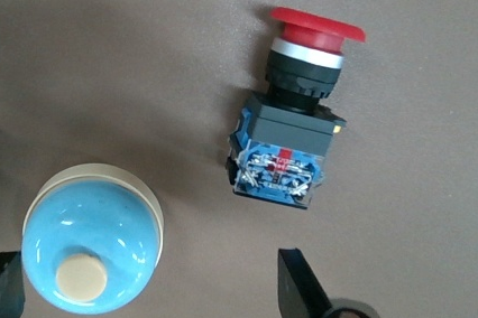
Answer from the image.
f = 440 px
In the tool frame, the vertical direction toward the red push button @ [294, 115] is up.
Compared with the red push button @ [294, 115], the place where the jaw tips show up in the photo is lower.
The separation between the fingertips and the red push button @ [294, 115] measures 7.8 centimetres.
